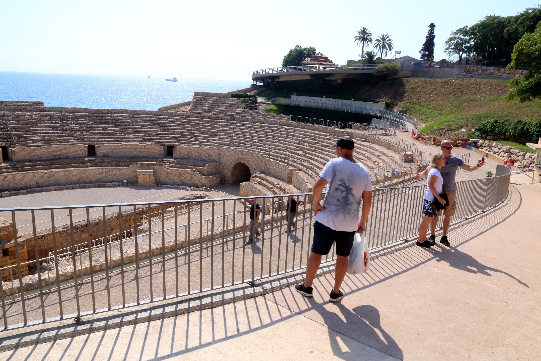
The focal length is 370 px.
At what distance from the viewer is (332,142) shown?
77.9ft

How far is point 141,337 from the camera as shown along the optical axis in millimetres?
3104

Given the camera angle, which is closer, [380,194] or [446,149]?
[446,149]

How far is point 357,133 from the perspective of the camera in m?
24.9

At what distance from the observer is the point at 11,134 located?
24.0 m

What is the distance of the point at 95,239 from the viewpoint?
8906 millimetres

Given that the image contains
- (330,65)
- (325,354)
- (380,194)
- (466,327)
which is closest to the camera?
(325,354)

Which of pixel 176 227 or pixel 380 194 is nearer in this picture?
pixel 176 227

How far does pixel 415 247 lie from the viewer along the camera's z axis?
19.9 feet

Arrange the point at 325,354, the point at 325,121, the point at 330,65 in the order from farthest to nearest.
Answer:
the point at 330,65 > the point at 325,121 > the point at 325,354

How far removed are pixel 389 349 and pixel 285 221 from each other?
579cm

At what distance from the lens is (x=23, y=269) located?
11.4 meters

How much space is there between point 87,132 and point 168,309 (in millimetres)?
26408

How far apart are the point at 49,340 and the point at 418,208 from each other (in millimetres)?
5749

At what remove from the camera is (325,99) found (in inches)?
1506

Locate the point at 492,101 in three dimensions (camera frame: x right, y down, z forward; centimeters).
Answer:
(1745, -618, 2947)

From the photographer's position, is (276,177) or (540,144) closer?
(540,144)

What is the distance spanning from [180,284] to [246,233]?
487 cm

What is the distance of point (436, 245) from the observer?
20.5ft

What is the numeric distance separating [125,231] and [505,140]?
22913 mm

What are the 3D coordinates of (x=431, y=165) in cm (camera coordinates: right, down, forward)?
(258, -23, 599)

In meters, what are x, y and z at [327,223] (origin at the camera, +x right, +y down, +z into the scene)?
(0.56, 0.42, 3.68)

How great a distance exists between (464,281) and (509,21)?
4528 centimetres
